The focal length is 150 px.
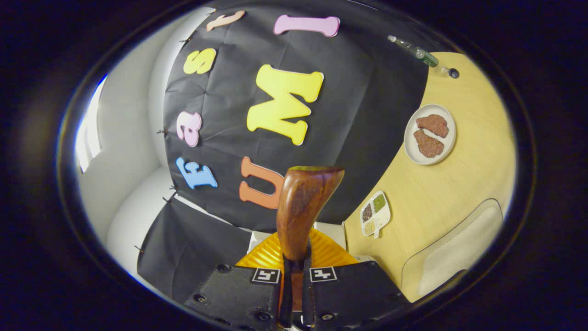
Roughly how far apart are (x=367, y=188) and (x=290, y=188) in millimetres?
677

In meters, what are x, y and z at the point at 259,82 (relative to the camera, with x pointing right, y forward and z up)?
(-0.165, 0.553, 0.446)

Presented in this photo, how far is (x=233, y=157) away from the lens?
0.726 meters

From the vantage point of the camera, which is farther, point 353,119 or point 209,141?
point 209,141

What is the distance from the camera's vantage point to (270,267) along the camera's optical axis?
7.4cm

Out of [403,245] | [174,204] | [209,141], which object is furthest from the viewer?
[174,204]

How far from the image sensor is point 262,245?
4.01 inches

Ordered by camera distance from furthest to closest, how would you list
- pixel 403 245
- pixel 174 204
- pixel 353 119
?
pixel 174 204 > pixel 353 119 > pixel 403 245

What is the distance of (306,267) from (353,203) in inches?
27.55

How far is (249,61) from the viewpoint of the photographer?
0.501 m

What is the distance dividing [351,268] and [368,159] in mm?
611

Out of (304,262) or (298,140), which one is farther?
(298,140)

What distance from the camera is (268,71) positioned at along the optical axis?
51.9cm

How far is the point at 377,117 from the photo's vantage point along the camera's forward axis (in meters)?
0.494

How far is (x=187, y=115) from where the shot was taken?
667mm

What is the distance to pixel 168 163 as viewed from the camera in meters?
0.797

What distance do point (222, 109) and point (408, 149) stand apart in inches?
32.84

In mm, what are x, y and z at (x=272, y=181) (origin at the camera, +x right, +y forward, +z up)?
(-115, 737, -75)

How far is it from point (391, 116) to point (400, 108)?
2.47 inches

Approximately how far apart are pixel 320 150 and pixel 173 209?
123.8 centimetres

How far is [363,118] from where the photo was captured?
1.686 ft

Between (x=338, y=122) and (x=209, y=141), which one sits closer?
(x=338, y=122)

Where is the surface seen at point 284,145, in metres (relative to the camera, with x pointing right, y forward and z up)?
(-0.051, 0.656, 0.118)
